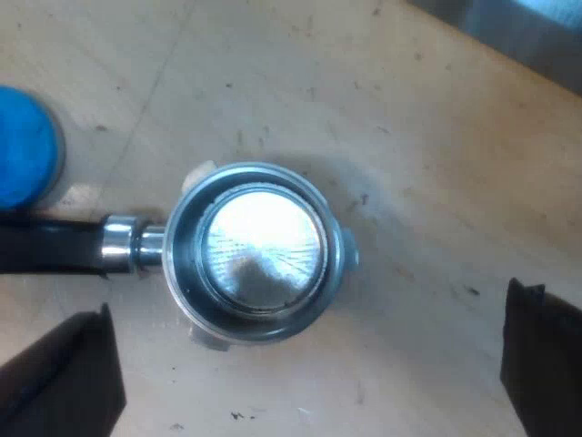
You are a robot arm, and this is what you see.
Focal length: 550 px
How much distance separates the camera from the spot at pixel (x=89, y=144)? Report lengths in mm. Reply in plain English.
Roughly 230 mm from the viewpoint.
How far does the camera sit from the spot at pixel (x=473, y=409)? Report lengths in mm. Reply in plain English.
Looks like 205 mm.
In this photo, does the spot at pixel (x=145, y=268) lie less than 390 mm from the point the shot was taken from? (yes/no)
yes
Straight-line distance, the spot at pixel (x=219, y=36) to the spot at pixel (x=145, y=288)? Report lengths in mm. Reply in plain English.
That's roughly 105 mm.
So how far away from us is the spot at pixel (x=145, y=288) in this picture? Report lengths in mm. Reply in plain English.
I'd estimate 227 mm.
